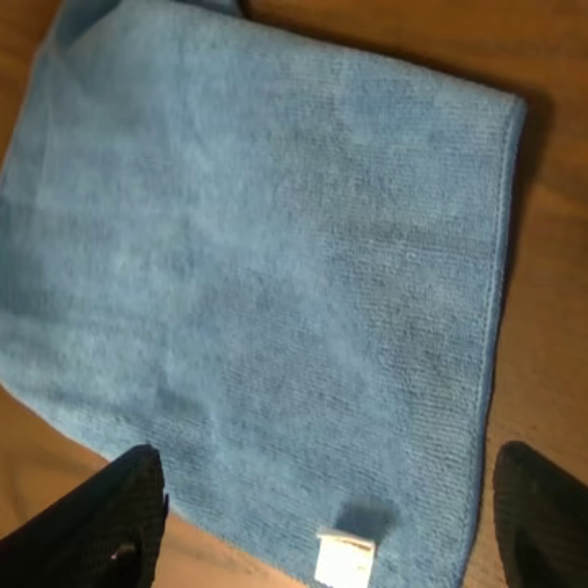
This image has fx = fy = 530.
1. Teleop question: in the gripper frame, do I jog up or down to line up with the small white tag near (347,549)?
down
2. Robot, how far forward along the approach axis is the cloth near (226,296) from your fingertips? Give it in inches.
5.8in
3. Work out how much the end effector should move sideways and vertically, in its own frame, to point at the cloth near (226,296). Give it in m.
0.044m left; 0.031m down
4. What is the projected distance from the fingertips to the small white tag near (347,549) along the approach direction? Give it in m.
0.075m
